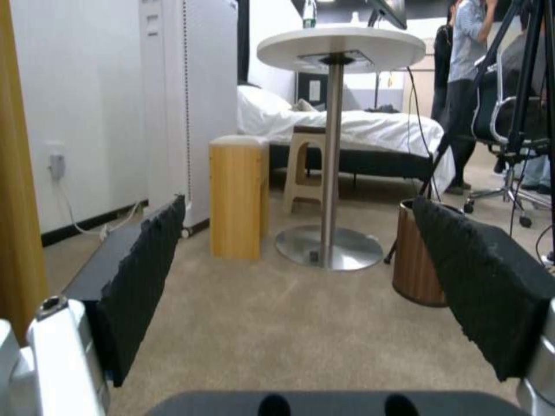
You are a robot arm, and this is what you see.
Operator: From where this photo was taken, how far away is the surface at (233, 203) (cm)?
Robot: 128.0 cm
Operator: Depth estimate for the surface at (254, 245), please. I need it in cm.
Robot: 129.9 cm
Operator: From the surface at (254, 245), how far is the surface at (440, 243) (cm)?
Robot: 121.3 cm
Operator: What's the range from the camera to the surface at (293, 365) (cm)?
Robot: 74.3 cm
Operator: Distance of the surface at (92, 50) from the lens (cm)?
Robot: 153.9 cm
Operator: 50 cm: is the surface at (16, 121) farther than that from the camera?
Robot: Yes
